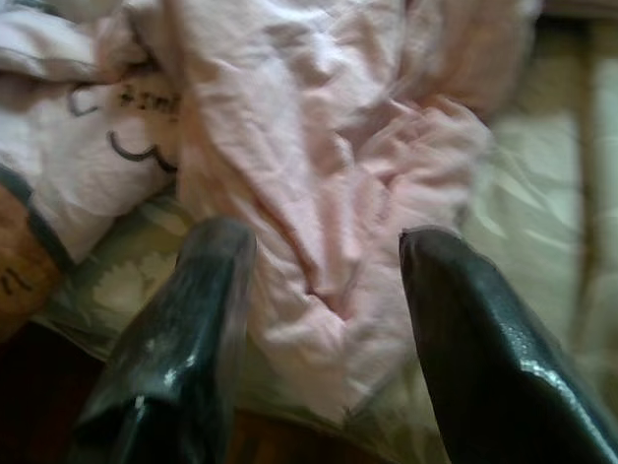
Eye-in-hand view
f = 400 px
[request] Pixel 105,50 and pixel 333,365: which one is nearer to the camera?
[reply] Pixel 333,365.
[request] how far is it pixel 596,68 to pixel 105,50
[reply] 33.1 cm.
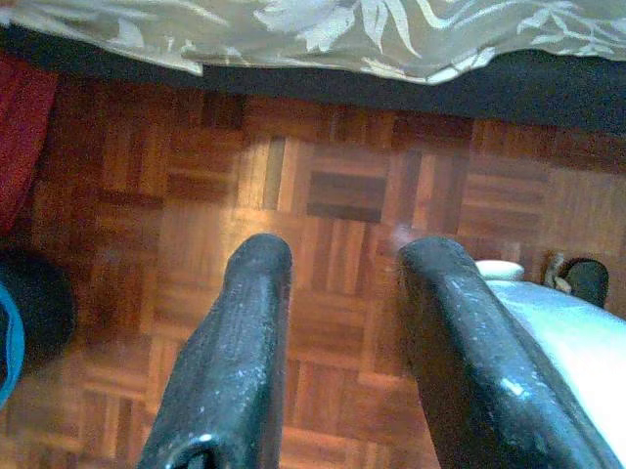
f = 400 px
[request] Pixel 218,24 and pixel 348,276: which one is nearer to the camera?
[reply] Pixel 218,24.
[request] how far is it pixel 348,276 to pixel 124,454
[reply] 58.3 cm.
